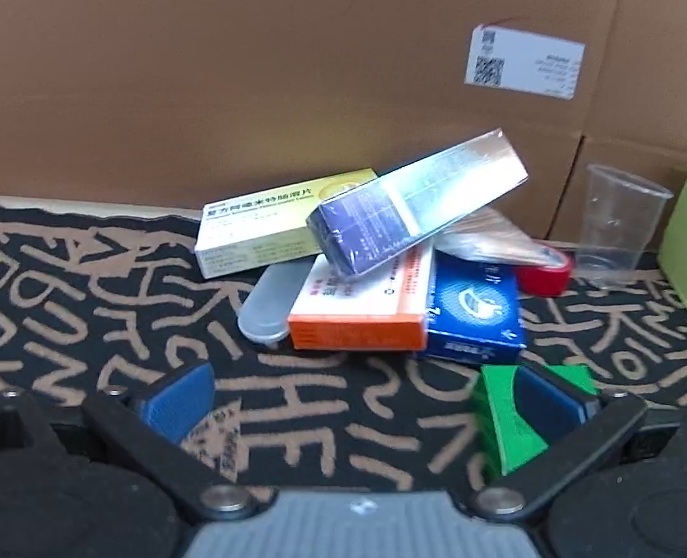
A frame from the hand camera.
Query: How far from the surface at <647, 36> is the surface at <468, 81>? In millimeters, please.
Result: about 141 mm
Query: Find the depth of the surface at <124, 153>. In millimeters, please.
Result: about 300 mm
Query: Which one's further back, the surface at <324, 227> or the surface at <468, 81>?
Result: the surface at <468, 81>
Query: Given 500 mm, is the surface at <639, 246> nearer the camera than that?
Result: yep
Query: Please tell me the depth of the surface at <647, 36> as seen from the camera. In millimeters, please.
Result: about 242 mm
